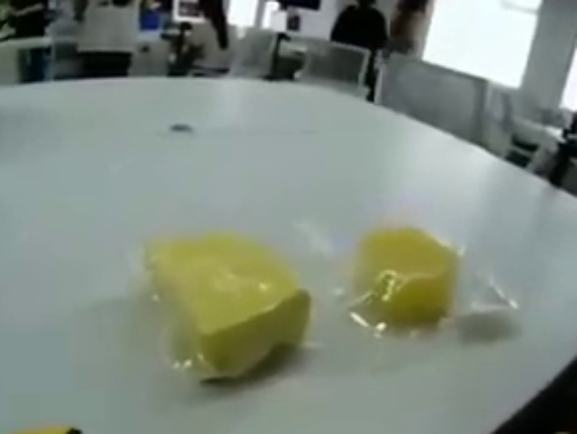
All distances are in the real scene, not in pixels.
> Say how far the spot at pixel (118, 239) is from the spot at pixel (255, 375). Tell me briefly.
Roughly 17.5 cm in a straight line.
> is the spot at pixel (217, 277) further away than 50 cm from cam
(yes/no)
No.
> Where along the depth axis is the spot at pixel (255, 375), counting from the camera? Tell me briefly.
22.3 cm or so.
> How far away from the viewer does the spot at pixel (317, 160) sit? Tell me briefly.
Somewhere near 60.0 cm.
